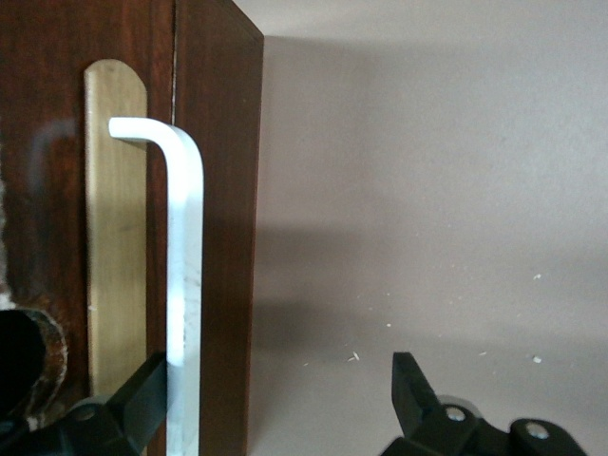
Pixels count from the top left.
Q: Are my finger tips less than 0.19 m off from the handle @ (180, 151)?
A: yes
